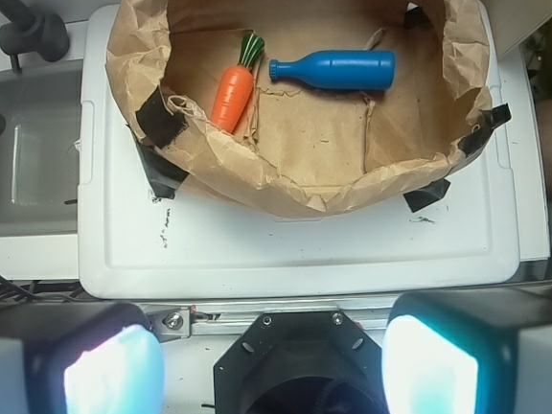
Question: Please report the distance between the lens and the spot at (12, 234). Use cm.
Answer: approx. 27.9 cm

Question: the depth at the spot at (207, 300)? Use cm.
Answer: approx. 27.9 cm

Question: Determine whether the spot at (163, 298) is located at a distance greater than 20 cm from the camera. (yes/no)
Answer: yes

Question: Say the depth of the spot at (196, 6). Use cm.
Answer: approx. 28.7 cm

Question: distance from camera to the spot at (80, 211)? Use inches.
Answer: approx. 10.9 in

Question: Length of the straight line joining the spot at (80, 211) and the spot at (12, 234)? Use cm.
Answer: approx. 7.7 cm

